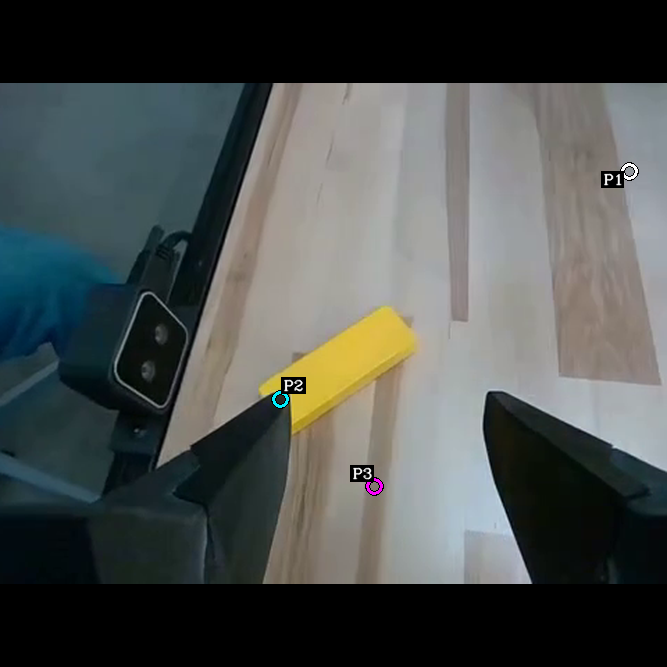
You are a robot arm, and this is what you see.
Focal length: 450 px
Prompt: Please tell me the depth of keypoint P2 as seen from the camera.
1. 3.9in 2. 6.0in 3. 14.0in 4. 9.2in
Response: 1

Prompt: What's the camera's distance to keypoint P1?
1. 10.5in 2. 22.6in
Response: 1

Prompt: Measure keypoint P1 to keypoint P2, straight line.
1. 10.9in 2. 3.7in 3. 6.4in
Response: 1

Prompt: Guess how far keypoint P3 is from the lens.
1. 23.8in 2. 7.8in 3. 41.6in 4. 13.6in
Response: 2

